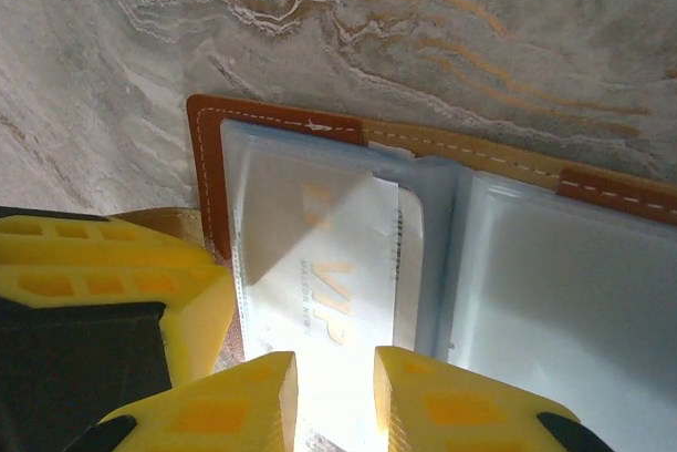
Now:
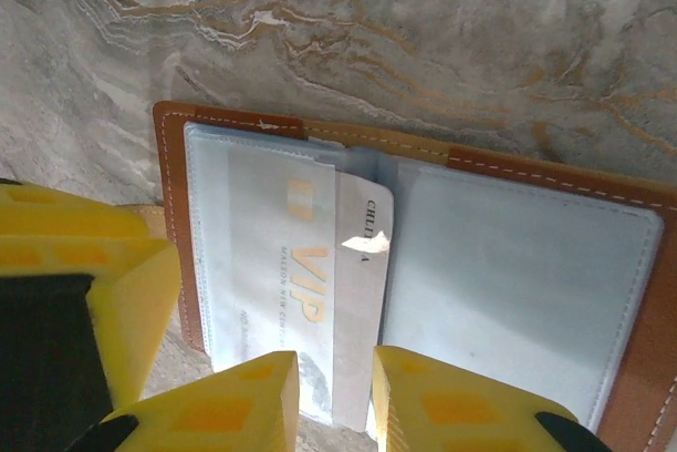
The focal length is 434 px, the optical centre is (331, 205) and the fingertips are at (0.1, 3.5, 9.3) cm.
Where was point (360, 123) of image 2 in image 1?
[431, 126]
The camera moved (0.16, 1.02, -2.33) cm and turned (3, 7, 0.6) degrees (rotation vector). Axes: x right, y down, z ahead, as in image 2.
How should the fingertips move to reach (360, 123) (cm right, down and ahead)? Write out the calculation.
Match in image 1: (431, 126)
Lens distortion: small
Without the rotation = (431, 126) rotated by (-3, -7, -0.6) degrees = (375, 150)
Disparity in y = 150 − 123 = 27 px
Pixels from centre = 150 − 205 = -55 px
Depth = (focal length × move down − pixels from centre × move ahead) / disparity = (434 × 1.02 − (-55) × (-2.33)) / 27 = (442.68 − 128.15) / 27 = 314.53 / 27 = 11.6 cm
Right of the camera = (x − centre x) × depth / focal length = (360 − 331) × 11.6 / 434 = 0.8 cm
Down from the camera = (y − centre y) × depth / focal length = (123 − 205) × 11.6 / 434 = -2.2 cm
Offset = (right, down, depth) − fingertips = (0.8, -2.2, 11.6) − (0.1, 3.5, 9.3) = (0.7, -5.7, 2.3) cm
Between the fingers? no
